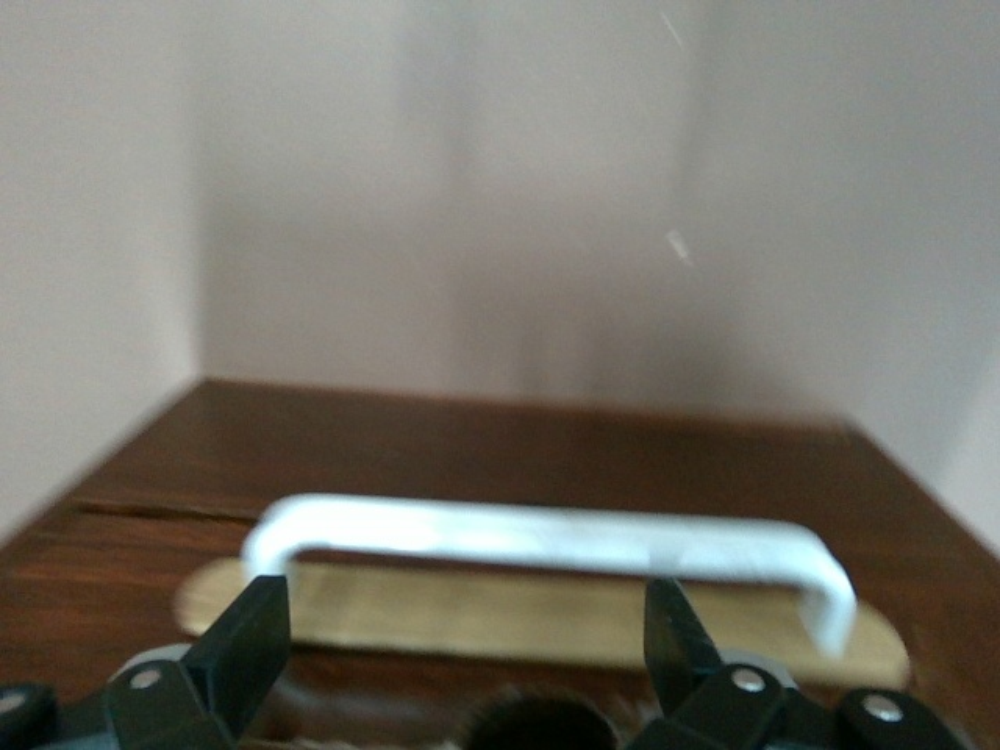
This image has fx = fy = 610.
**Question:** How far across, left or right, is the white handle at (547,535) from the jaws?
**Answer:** Right: 2.2 cm.

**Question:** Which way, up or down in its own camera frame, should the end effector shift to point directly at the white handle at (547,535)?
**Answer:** Up.

